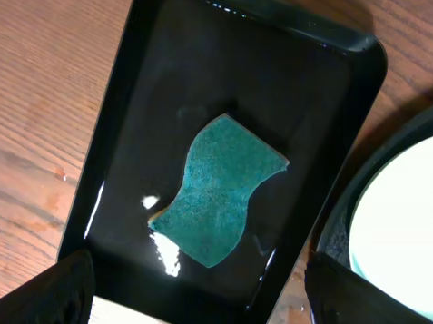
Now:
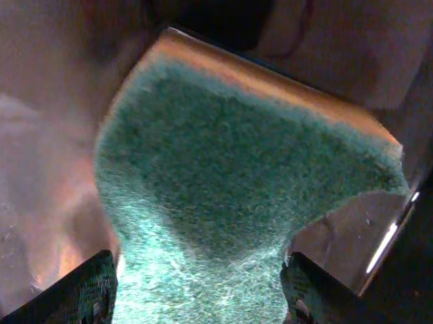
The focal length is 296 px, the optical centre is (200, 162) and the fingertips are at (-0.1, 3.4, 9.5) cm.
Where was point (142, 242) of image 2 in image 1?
[196, 177]
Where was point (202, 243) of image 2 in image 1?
[220, 178]
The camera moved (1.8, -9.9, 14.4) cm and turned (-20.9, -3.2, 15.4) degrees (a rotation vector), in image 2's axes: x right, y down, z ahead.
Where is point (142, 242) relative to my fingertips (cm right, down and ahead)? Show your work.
Match in image 1: (196, 177)
Lens distortion: small
Corrected for the turn = (196, 177) rotated by (20.9, 3.2, -15.4) degrees = (202, 65)
Shift in y = 65 − 242 = -177 px
Pixels from centre = 65 − 162 = -97 px
Depth = (focal length × move down − pixels from centre × move ahead) / shift = (296 × (-9.9) − (-97) × 14.4) / (-177) = (-2930.4 − (-1396.8)) / (-177) = -1533.6 / (-177) = 8.7 cm
Right of the camera = (x − centre x) × depth / focal length = (142 − 200) × 8.7 / 296 = -1.7 cm
Down from the camera = (y − centre y) × depth / focal length = (242 − 162) × 8.7 / 296 = 2.4 cm
From the fingertips = (right, down, depth) − fingertips = (-1.7, 2.4, 8.7) − (-0.1, 3.4, 9.5) = (-1.6, -1.0, -0.8) cm
Between the fingers? maybe
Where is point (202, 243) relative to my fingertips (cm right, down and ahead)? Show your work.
Match in image 1: (220, 178)
Lens distortion: small
Corrected for the turn = (220, 178) rotated by (20.9, 3.2, -15.4) degrees = (227, 59)
Shift in y = 59 − 243 = -184 px
Pixels from centre = 59 − 162 = -103 px
Depth = (focal length × move down − pixels from centre × move ahead) / shift = (296 × (-9.9) − (-103) × 14.4) / (-184) = (-2930.4 − (-1483.2)) / (-184) = -1447.2 / (-184) = 7.9 cm
Right of the camera = (x − centre x) × depth / focal length = (202 − 200) × 7.9 / 296 = 0.1 cm
Down from the camera = (y − centre y) × depth / focal length = (243 − 162) × 7.9 / 296 = 2.2 cm
From the fingertips = (right, down, depth) − fingertips = (0.1, 2.2, 7.9) − (-0.1, 3.4, 9.5) = (0.2, -1.2, -1.6) cm
Between the fingers? no
